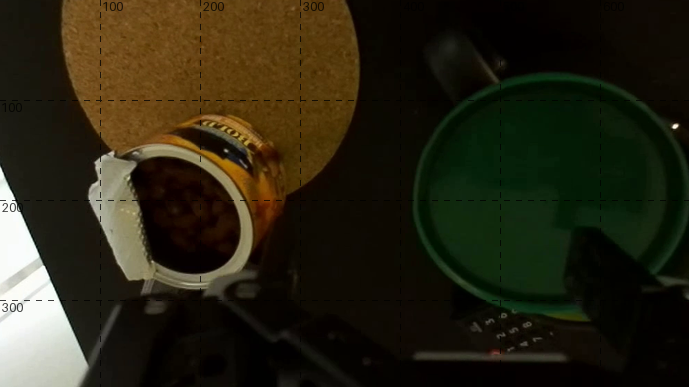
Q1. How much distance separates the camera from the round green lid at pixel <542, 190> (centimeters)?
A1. 18.2 cm

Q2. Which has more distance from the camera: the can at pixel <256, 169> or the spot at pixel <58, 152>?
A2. the spot at pixel <58, 152>

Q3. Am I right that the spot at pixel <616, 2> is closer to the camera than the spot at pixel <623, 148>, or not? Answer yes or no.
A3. no

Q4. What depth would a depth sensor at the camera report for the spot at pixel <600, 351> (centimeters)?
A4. 31.9 cm

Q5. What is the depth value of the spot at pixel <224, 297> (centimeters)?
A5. 11.2 cm

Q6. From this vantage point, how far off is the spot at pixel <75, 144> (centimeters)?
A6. 34.1 cm

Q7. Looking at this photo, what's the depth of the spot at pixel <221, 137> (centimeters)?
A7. 26.9 cm

